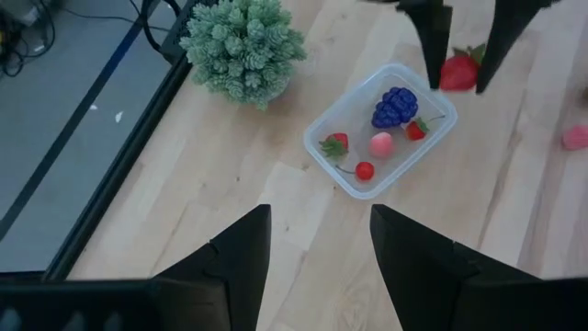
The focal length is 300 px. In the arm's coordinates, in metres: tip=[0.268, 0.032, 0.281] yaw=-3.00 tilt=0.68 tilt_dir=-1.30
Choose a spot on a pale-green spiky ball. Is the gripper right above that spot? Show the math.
Pale-green spiky ball: at (242, 45)
Spot straight below the gripper: (328, 254)
Error right in the picture: about -0.092 m
Error up in the picture: about 0.227 m
Picture right, in the arm's axes = (cos(yaw), sin(yaw)) = (cos(-3.00), sin(-3.00)) = (-0.990, -0.141)
Picture up, in the arm's axes = (-sin(yaw), cos(yaw)) = (0.141, -0.990)
Move = error right * picture right + error up * picture up = -0.092 * (-0.990, -0.141) + 0.227 * (0.141, -0.990) = (0.123, -0.212) m
Target = tip + move = (0.268, 0.032) + (0.123, -0.212) = (0.391, -0.180) m
Distance to move = sqrt(0.123^2 + (-0.212)^2) = 0.245 m
Lined up (within 0.02 m)? 0.245 >= 0.02, so no
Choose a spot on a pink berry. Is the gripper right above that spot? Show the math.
Pink berry: at (380, 142)
Spot straight below the gripper: (328, 254)
Error right in the picture: about 0.073 m
Error up in the picture: about 0.139 m
Picture right, in the arm's axes = (cos(yaw), sin(yaw)) = (cos(-3.00), sin(-3.00)) = (-0.990, -0.141)
Picture up, in the arm's axes = (-sin(yaw), cos(yaw)) = (0.141, -0.990)
Move = error right * picture right + error up * picture up = 0.073 * (-0.990, -0.141) + 0.139 * (0.141, -0.990) = (-0.053, -0.148) m
Target = tip + move = (0.268, 0.032) + (-0.053, -0.148) = (0.215, -0.116) m
Distance to move = sqrt((-0.053)^2 + (-0.148)^2) = 0.157 m
Lined up (within 0.02 m)? 0.157 >= 0.02, so no
